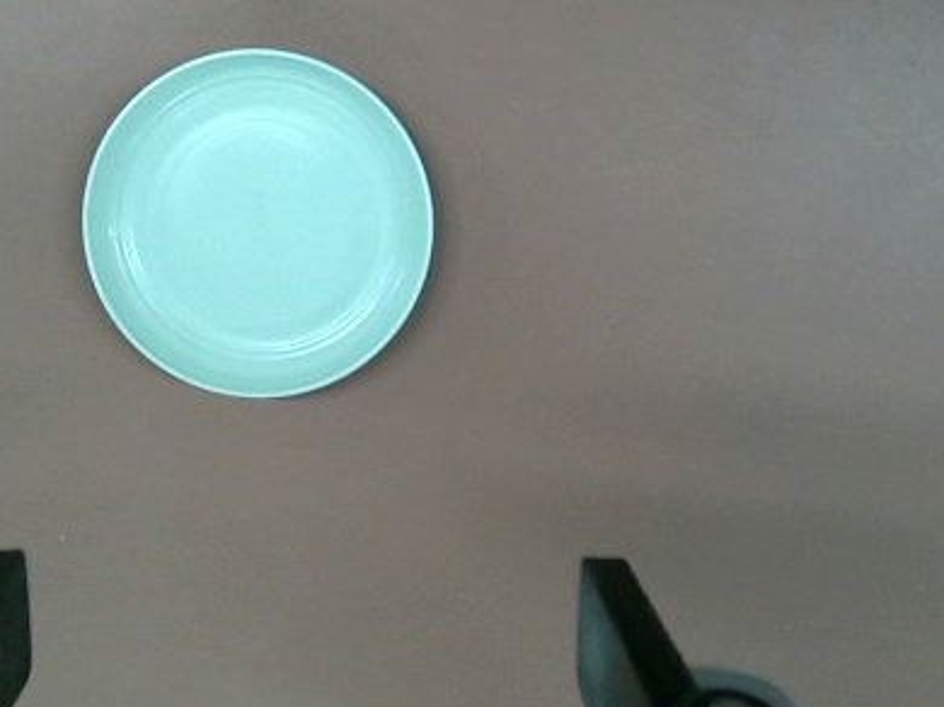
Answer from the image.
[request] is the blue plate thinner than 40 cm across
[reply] yes
